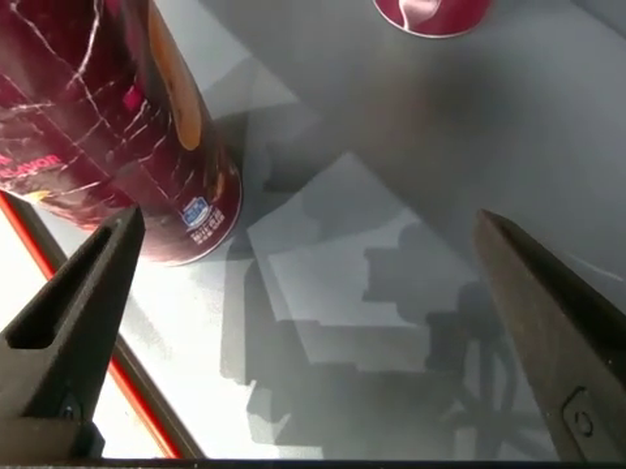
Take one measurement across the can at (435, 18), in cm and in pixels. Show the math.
True span ≈ 5.0 cm
Endpoints: (386, 18), (481, 18)
Span in the image = 481 − 386 = 95 px
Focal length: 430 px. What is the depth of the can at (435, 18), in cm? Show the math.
Depth = focal length × true span ÷ span in the image = 430 × 5.0 ÷ 95 = 22.6 cm
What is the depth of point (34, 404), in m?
0.07
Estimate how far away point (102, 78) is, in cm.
8.9
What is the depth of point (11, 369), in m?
0.07
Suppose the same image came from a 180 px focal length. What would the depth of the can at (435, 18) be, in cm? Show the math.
Depth = focal length × true span ÷ span in the image = 180 × 5.0 ÷ 95 = 9.5 cm
